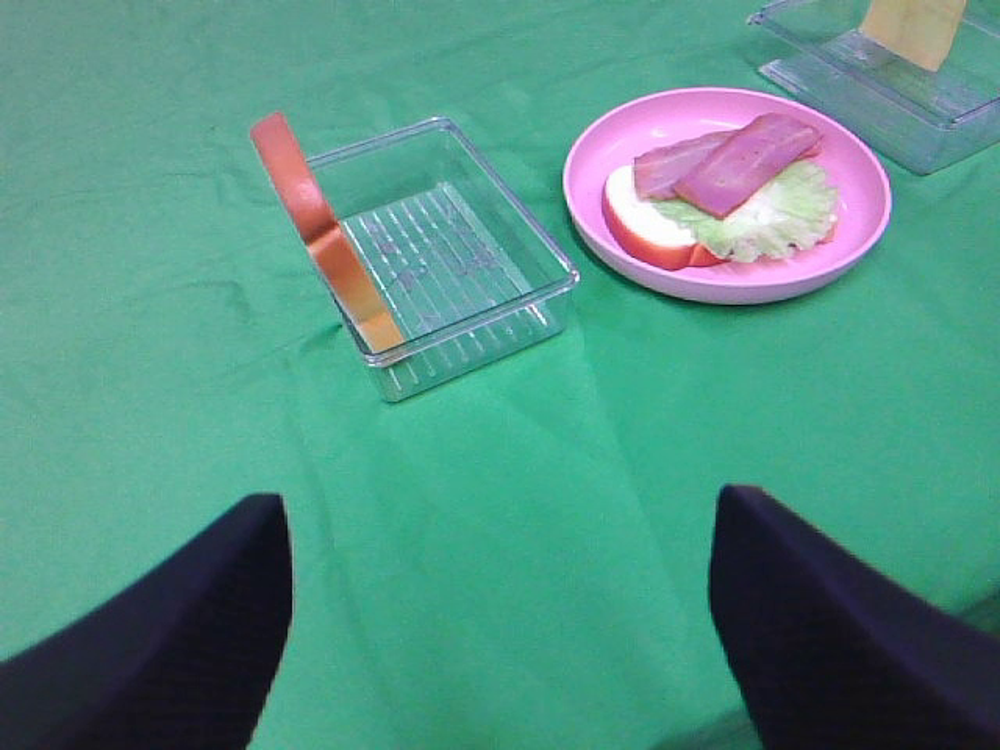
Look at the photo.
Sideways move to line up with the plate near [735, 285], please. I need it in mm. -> 145mm right
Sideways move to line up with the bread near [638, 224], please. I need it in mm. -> 97mm right
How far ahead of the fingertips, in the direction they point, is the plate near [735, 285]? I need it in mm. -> Approx. 335mm
